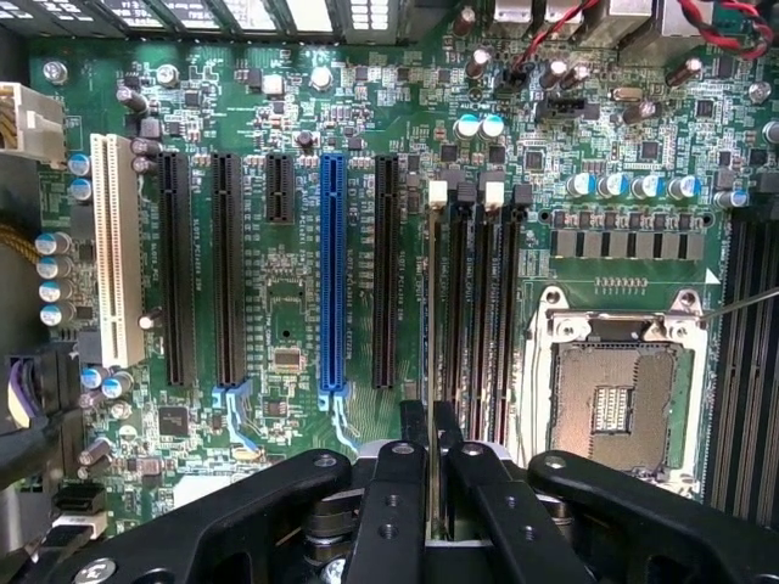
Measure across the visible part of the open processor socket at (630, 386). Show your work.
Actual size ≈ 7.8 cm
Edges: (521, 376), (702, 393)
Size in the image = √((702 − 521)² + (393 − 376)²) = 182 px
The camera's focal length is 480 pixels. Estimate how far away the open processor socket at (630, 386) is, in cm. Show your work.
Depth = focal length × actual size / size in the image = 480 × 7.8 / 182 = 20.6 cm
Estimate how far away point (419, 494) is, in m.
0.091
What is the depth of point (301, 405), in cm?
19.8
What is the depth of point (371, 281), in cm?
19.1
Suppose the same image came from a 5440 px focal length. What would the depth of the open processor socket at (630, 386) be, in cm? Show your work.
Depth = focal length × actual size / size in the image = 5440 × 7.8 / 182 = 233.1 cm
